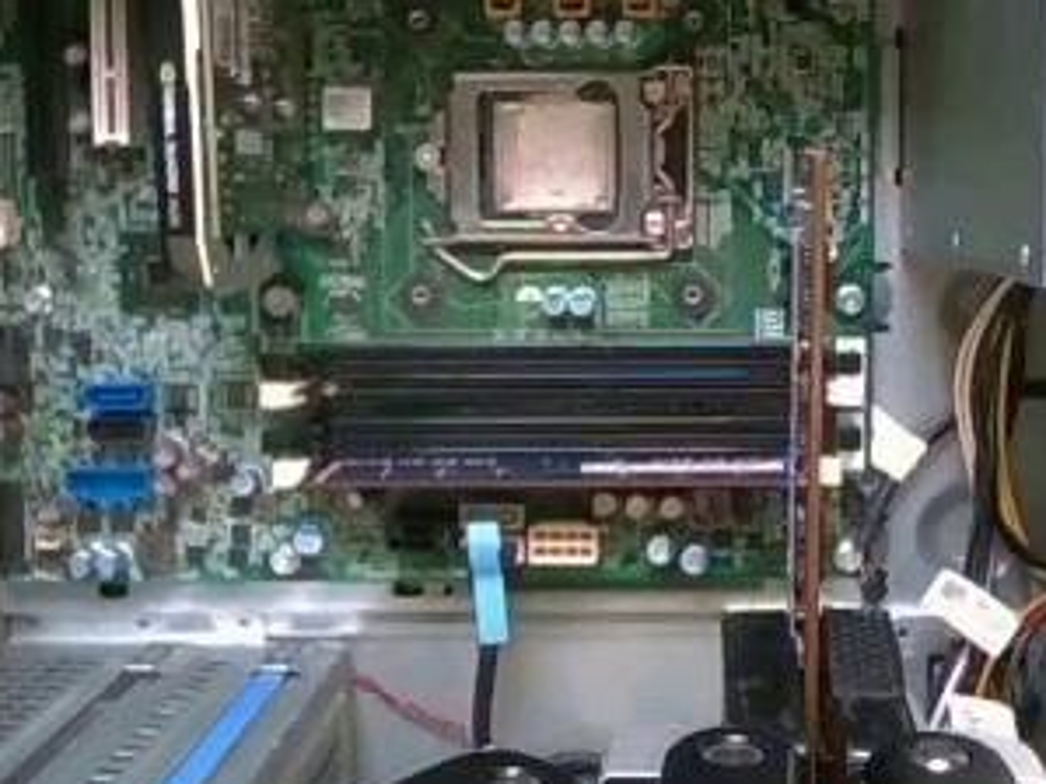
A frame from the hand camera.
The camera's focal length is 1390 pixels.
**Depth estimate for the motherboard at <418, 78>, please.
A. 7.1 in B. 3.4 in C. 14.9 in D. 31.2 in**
C

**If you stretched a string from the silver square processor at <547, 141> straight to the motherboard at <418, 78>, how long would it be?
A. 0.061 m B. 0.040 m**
B

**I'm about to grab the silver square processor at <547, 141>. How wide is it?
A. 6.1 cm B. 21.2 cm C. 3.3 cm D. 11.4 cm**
C

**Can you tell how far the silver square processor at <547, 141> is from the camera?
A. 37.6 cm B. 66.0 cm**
A

